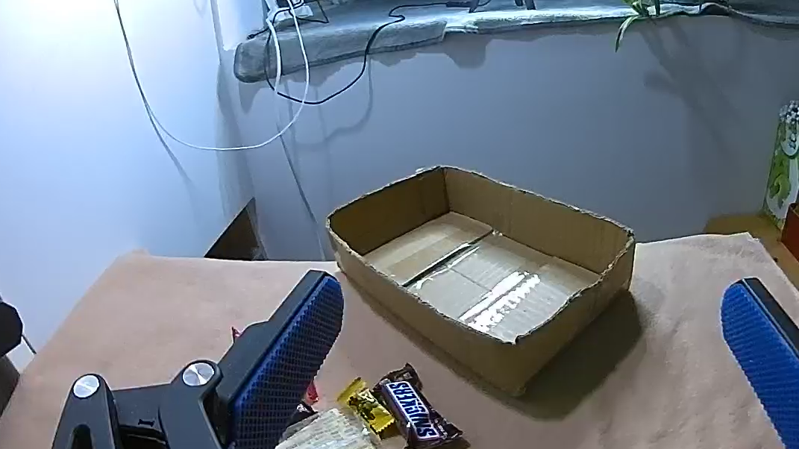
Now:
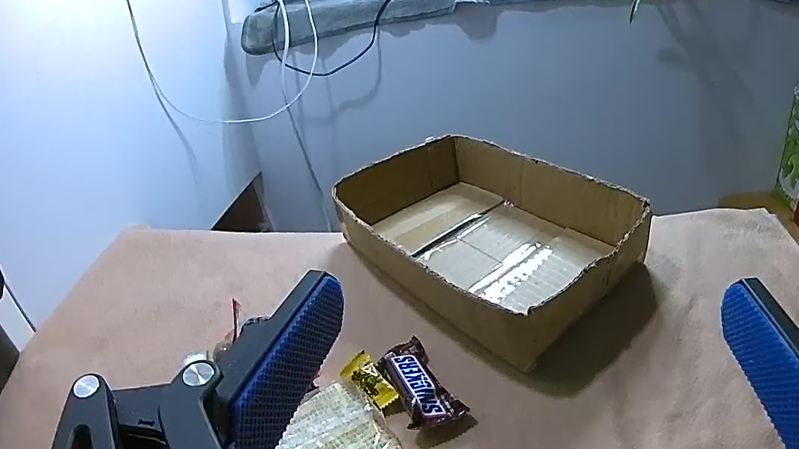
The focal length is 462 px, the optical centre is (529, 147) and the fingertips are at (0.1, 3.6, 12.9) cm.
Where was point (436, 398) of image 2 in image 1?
[430, 421]
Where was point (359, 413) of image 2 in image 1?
[357, 437]
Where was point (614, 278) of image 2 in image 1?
[600, 305]
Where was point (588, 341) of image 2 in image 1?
[575, 366]
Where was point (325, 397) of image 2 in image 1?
[324, 421]
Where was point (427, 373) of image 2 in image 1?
[420, 398]
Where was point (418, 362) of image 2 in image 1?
[412, 388]
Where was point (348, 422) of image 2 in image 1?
[346, 445]
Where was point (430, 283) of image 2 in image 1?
[422, 313]
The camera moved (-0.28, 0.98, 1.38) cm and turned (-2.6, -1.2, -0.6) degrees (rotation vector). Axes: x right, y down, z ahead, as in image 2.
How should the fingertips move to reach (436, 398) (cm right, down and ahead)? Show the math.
Match in image 1: (430, 421)
Lens distortion: too large to triangulate
Depth by eye ≈ 26.0 cm
Right of the camera ≈ -6.0 cm
Down from the camera ≈ 16.1 cm
Offset = (right, down, depth) − fingertips = (-6.0, 16.1, 26.0) − (0.1, 3.6, 12.9) = (-6.1, 12.5, 13.1) cm
Would the fingertips close on that exact spot? no
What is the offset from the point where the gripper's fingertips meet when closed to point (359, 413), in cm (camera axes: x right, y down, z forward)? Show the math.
Match in image 1: (357, 437)
Lens distortion: too large to triangulate
Depth by eye ≈ 22.6 cm
Right of the camera ≈ -10.0 cm
Down from the camera ≈ 15.7 cm
Offset = (right, down, depth) − fingertips = (-10.0, 15.7, 22.6) − (0.1, 3.6, 12.9) = (-10.1, 12.1, 9.7) cm
Would the fingertips close on that exact spot? no
